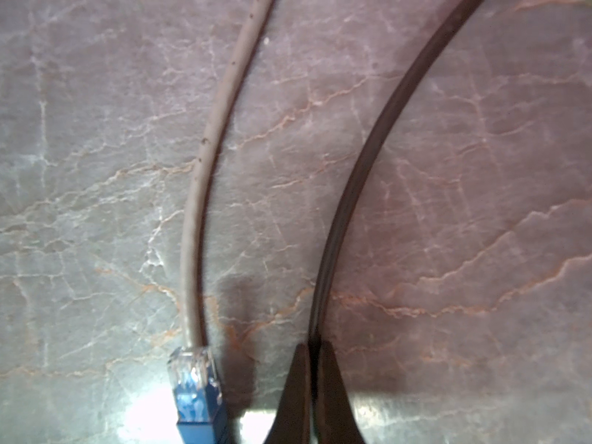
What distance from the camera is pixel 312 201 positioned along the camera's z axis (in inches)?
3.89

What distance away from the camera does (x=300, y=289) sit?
3.92 inches

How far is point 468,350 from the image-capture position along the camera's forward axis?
9.6 cm

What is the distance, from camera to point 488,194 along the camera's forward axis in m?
0.094

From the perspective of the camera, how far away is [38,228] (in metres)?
0.107

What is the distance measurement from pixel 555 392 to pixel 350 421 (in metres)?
0.096

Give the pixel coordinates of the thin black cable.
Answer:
(373, 146)

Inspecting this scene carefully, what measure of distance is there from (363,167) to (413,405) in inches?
3.54

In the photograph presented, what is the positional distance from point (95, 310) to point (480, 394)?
15.6 cm

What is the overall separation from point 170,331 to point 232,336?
2.5 cm

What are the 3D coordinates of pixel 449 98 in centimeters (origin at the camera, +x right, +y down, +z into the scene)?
(6.1, -4.6, 9.4)

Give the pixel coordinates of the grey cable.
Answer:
[204,184]

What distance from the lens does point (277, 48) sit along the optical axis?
3.88 inches

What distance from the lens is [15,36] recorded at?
4.17 inches

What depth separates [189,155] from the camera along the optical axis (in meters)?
0.102

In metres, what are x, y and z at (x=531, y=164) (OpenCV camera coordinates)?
(0.093, -0.021, 0.093)
